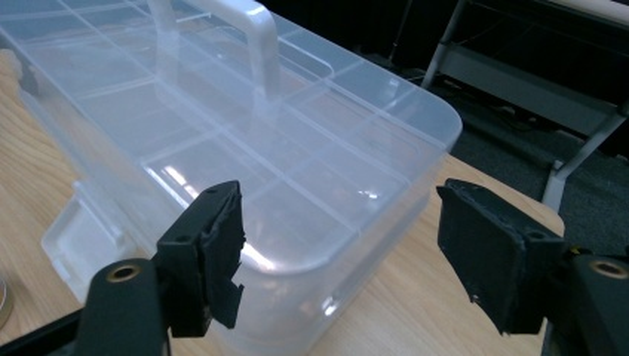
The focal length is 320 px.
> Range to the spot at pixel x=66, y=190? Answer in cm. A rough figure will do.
Estimated at 33 centimeters.
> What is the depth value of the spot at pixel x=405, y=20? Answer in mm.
Estimated at 1929 millimeters.
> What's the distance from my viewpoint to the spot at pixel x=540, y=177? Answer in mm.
1530 millimeters from the camera.
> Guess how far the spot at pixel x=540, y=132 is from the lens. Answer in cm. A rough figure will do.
The camera is 180 centimeters from the spot at pixel x=540, y=132.
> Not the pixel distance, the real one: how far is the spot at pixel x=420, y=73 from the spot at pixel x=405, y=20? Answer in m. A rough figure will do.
Approximately 0.33 meters.
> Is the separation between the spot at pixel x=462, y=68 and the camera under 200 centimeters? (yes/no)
Yes.
